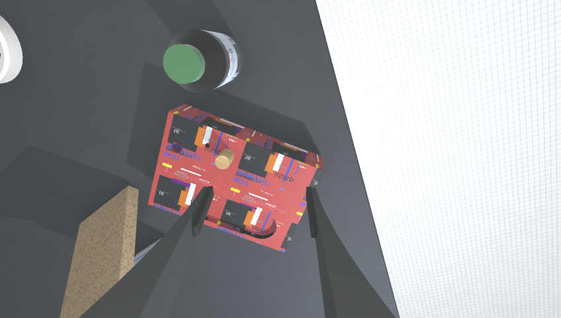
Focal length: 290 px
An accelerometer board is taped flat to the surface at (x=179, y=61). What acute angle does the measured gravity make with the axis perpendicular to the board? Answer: 0 degrees.
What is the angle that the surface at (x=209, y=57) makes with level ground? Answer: 57 degrees.
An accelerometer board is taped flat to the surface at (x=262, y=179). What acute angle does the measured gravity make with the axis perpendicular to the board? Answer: 0 degrees.
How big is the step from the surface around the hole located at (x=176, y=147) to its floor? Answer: 0.008 meters.
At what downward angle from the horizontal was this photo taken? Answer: 68 degrees.
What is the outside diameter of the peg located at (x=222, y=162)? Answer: 0.016 meters.
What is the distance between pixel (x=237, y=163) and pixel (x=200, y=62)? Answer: 0.132 meters.
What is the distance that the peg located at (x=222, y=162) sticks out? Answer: 0.021 meters.
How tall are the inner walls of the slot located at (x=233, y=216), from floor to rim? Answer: 0.007 meters.
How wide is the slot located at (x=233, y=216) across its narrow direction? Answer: 0.040 meters.
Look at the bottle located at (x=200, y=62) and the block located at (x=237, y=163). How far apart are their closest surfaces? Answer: 0.039 meters.
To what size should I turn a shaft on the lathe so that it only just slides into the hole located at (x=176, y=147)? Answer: 0.013 meters.
